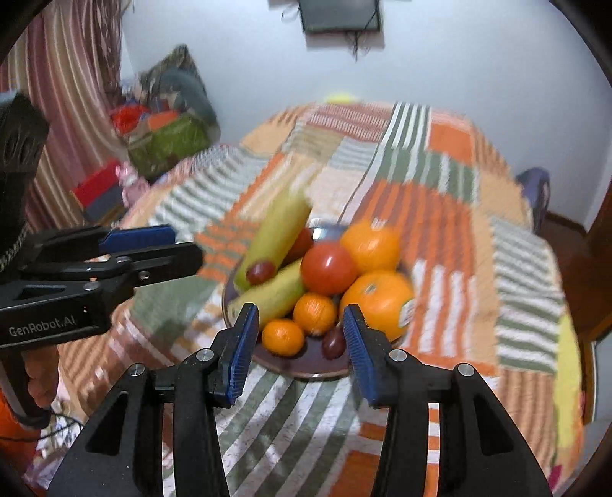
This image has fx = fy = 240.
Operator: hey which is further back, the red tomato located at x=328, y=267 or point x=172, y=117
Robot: point x=172, y=117
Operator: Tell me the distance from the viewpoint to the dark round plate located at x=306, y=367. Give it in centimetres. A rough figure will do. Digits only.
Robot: 17
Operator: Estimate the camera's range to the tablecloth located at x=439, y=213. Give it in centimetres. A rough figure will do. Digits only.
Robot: 29
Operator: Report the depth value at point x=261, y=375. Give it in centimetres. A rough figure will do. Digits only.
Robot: 18
